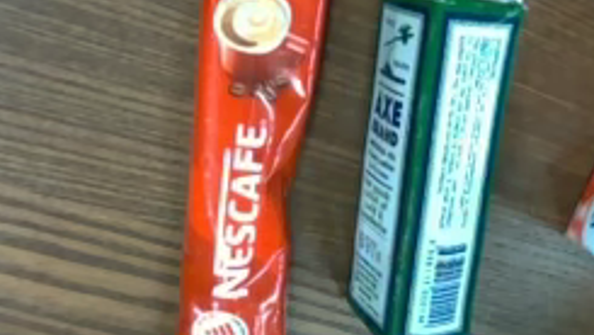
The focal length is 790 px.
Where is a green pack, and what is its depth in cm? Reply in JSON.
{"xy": [452, 18], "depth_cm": 18.1}
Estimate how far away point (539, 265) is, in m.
0.260
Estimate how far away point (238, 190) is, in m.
0.198
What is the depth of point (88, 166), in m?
0.196
